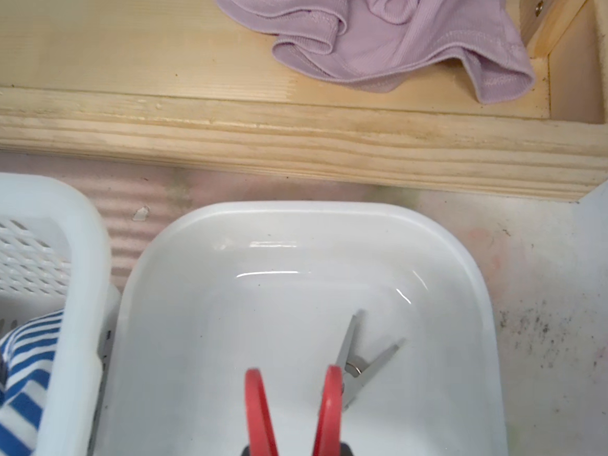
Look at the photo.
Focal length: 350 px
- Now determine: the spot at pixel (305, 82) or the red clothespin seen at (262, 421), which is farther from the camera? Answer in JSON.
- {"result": "spot at pixel (305, 82)"}
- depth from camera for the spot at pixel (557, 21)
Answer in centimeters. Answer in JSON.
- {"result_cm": 22.9}
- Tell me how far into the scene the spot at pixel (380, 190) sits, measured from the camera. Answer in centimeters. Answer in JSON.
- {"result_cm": 23.7}
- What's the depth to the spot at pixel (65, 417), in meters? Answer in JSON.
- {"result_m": 0.103}
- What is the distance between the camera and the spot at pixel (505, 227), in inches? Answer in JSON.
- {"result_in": 8.8}
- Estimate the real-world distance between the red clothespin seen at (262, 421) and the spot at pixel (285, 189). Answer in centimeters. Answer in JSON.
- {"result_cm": 17.8}
